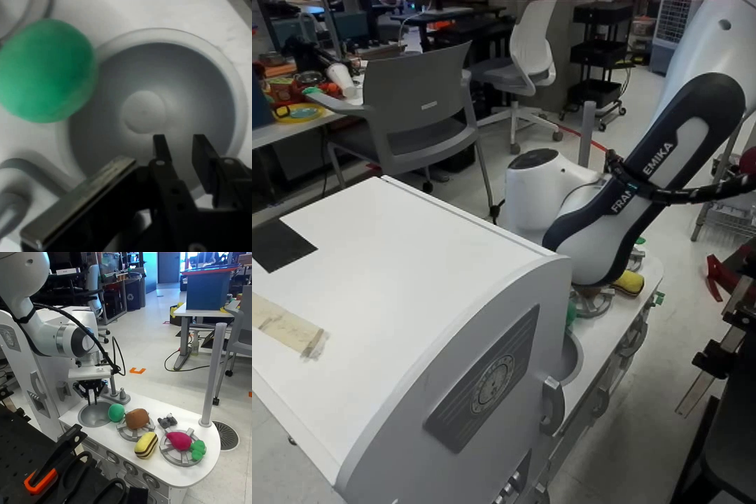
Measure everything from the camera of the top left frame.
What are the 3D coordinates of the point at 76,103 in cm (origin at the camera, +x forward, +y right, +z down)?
(17.3, -3.3, -1.5)

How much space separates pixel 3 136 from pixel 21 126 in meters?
0.019

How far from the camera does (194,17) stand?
0.208 metres

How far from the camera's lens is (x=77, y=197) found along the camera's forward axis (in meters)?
0.101

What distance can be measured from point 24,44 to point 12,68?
16mm

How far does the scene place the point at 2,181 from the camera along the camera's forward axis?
0.712 feet

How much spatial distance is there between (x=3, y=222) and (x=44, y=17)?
156 mm

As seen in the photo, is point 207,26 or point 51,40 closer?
point 51,40

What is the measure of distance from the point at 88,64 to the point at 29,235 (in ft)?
0.362

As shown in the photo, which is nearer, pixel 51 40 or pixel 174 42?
pixel 51 40

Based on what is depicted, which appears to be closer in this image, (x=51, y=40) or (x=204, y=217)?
(x=204, y=217)

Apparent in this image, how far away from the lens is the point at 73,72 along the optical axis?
156mm

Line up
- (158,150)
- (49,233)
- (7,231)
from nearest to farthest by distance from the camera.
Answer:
(49,233) → (158,150) → (7,231)

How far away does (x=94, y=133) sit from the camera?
0.812 ft

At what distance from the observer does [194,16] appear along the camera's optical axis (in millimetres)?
207

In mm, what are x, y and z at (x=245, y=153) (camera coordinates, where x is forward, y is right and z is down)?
(235, 112, 26)

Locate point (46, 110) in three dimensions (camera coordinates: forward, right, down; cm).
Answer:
(16.3, -4.9, -1.0)

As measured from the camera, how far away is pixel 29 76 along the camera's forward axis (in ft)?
0.496

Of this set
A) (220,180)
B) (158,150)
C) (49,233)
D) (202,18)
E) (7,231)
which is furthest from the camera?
(202,18)

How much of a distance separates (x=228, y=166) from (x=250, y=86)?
127mm

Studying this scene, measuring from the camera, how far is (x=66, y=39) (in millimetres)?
156

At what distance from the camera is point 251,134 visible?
231mm

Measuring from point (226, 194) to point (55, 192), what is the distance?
16.0 cm
